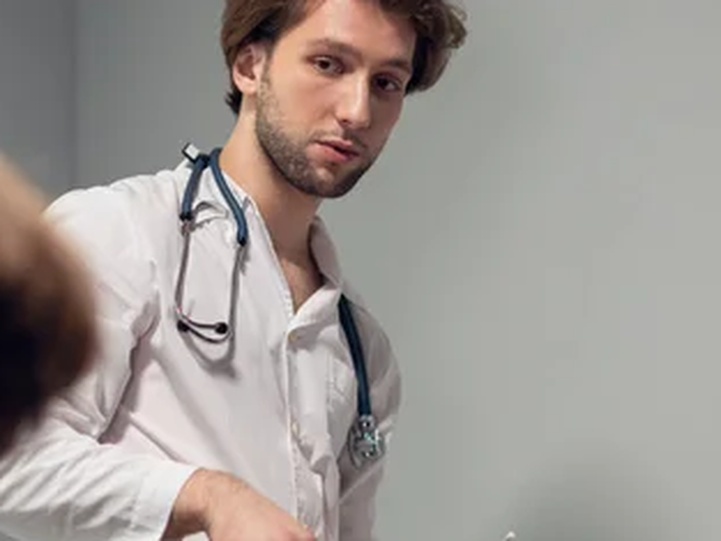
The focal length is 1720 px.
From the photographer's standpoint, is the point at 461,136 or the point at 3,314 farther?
the point at 461,136

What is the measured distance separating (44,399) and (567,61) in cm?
181

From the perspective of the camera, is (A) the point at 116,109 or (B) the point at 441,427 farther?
(A) the point at 116,109

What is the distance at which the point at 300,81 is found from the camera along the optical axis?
82.1 inches

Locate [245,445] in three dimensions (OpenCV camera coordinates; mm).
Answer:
(-127, 193, 1897)

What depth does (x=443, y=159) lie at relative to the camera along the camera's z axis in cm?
266

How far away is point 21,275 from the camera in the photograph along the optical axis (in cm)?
75

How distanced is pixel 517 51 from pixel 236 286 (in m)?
0.79

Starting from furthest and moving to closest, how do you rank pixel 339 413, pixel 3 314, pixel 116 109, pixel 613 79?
pixel 116 109 > pixel 613 79 > pixel 339 413 > pixel 3 314

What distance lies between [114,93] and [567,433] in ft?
4.06

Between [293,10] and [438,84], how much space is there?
0.59 metres

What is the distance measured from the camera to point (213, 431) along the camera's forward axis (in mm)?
1882

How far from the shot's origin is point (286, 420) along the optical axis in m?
1.95

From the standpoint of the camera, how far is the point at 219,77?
3026 millimetres

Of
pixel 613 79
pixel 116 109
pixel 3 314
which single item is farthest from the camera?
pixel 116 109

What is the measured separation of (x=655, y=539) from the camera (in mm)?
2327

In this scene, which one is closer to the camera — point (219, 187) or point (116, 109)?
point (219, 187)

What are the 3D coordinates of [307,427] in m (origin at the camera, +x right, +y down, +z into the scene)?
(-0.06, 0.18, 1.96)

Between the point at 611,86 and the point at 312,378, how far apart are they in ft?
2.37

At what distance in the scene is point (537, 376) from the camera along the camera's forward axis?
2.47 meters

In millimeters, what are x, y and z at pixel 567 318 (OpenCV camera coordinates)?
(293, 68, 2452)

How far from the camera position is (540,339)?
2.48 meters

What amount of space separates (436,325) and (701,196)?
0.48 m
